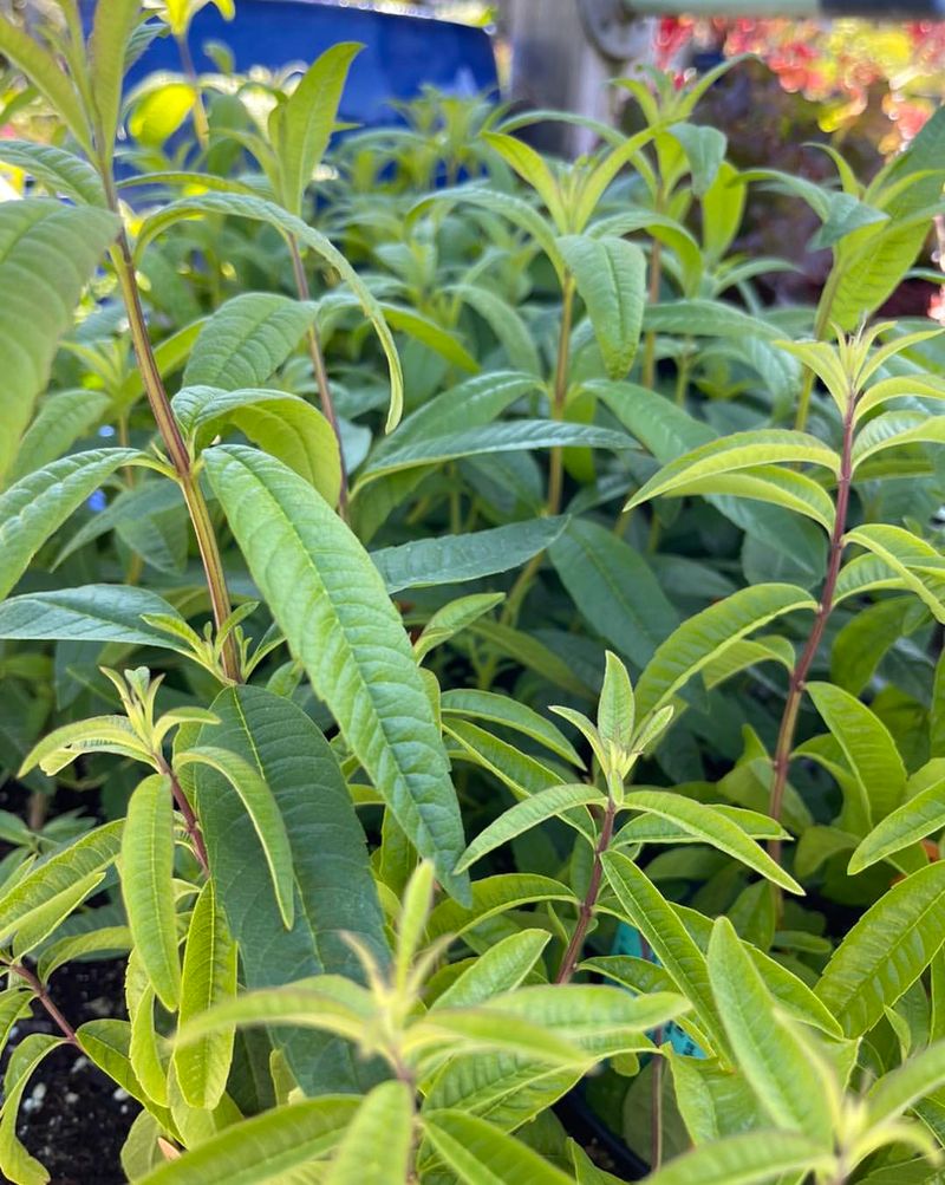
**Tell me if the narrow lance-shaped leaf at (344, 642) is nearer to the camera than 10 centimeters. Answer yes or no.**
No.

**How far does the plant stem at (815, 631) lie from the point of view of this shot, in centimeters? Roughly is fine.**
~34 centimeters.

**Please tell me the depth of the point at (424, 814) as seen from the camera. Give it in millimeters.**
~272 millimeters.

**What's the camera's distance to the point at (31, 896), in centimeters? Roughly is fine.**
~30 centimeters.

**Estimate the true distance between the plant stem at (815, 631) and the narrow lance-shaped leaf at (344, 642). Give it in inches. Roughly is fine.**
~5 inches.

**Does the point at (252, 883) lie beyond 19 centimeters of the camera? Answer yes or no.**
Yes.

